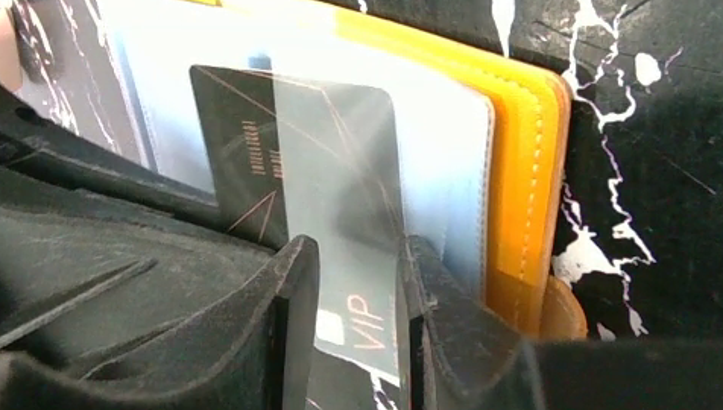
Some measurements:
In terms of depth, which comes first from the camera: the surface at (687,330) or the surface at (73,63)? That's the surface at (687,330).
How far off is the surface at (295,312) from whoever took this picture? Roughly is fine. About 13 centimeters.
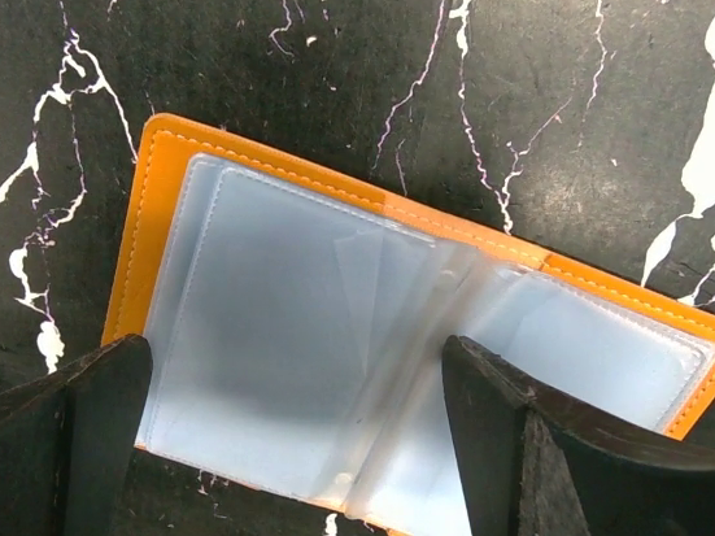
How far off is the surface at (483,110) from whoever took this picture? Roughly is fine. About 13 centimeters.
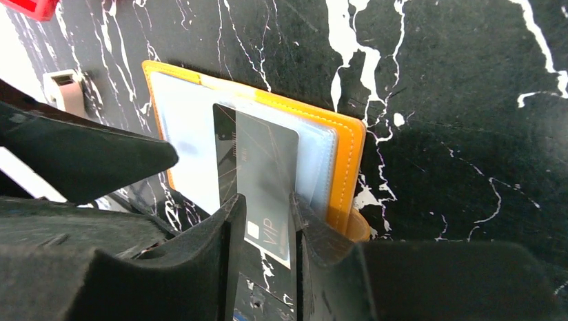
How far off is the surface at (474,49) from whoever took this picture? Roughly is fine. About 8 centimeters.
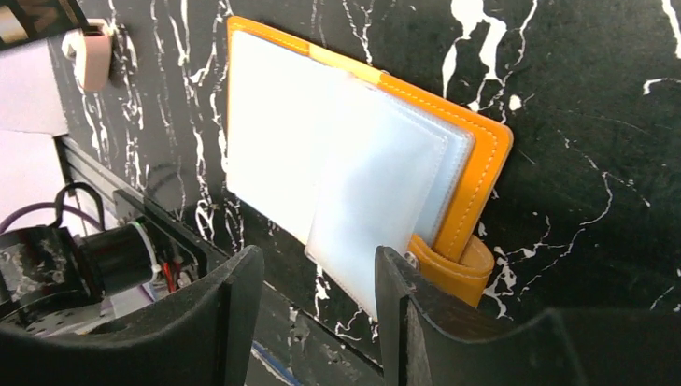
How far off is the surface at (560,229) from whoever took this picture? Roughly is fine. About 13 centimeters.
